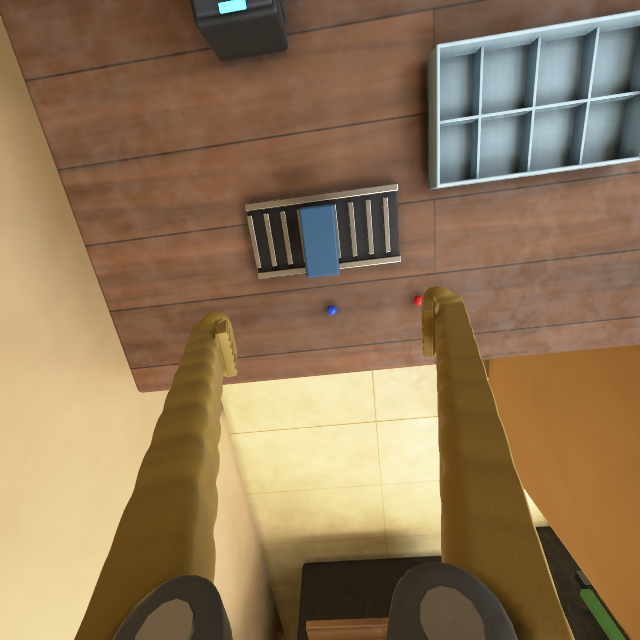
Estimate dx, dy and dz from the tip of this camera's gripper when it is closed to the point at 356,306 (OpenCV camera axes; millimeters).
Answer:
(61, -27, 313)

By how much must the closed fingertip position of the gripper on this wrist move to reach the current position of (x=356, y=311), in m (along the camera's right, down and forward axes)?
(0.061, -0.018, 0.316)

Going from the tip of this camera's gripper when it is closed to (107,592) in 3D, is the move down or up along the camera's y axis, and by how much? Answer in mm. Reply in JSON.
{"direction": "down", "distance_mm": 50}

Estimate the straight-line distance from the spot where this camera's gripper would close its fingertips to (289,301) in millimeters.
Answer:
321

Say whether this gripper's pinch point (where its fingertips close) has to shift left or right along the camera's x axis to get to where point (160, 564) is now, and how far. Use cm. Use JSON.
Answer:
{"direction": "left", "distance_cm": 3.8}

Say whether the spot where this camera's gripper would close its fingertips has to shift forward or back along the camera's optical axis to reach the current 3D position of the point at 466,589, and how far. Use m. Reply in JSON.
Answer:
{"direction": "back", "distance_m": 0.184}

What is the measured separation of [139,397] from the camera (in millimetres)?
993

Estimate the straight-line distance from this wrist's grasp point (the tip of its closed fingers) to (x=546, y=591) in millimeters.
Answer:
191

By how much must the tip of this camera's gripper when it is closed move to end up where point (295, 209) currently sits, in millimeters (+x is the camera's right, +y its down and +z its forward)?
(-44, -180, 252)

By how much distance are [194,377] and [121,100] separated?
52.7 cm

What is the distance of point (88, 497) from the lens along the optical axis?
2.515 feet

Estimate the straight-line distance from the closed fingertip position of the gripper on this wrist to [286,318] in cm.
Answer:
33.1

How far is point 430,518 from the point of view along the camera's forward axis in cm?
185.3

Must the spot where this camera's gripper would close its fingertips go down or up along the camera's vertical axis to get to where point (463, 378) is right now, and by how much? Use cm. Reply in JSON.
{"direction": "down", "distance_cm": 1.9}

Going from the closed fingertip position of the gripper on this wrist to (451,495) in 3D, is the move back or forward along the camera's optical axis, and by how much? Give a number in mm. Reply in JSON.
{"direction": "back", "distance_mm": 163}

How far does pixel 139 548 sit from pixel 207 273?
0.512 m

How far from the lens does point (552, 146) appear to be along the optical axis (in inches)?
17.70

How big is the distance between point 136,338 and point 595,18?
82.7cm

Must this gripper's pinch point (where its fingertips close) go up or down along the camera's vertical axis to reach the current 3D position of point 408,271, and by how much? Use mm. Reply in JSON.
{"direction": "up", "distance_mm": 86}

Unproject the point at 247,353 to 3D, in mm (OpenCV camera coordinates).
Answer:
(-139, 64, 584)
